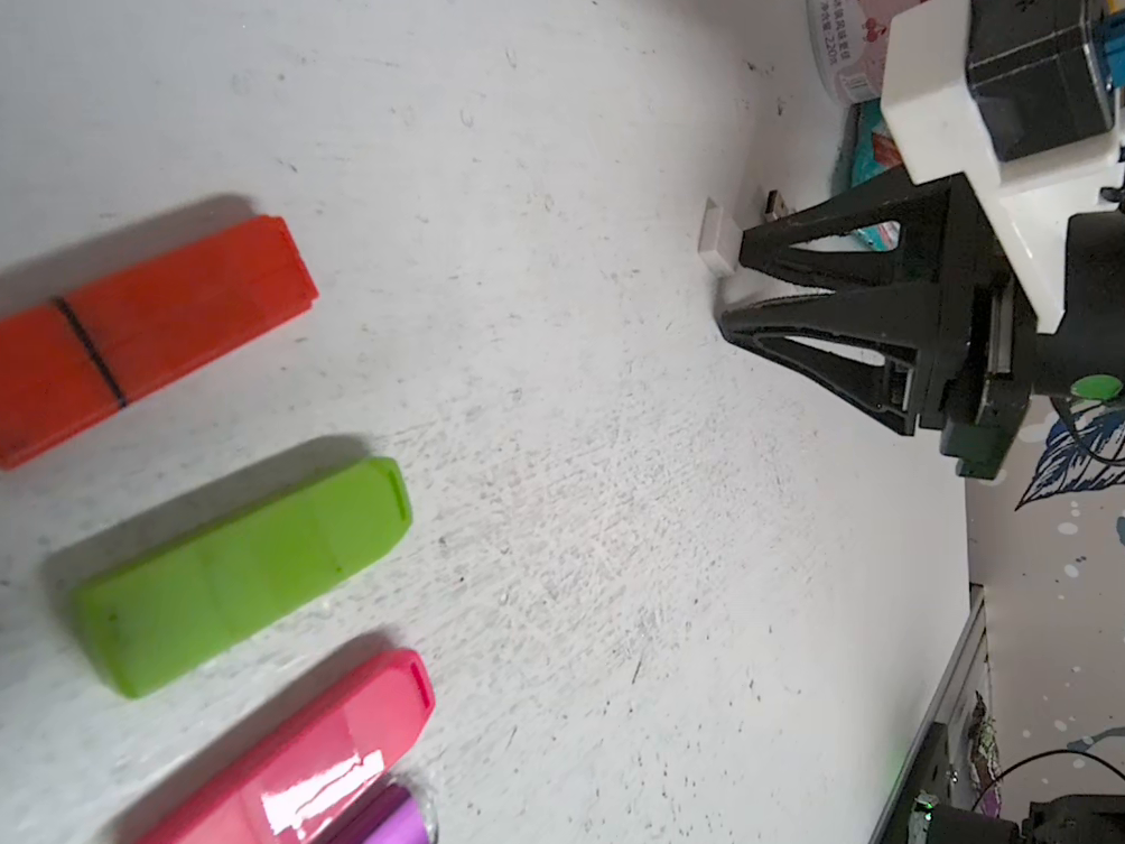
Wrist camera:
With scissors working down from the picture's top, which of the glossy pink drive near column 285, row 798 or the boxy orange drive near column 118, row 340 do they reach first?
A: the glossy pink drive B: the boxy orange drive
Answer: B
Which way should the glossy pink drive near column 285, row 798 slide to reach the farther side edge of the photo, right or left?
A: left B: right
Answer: B
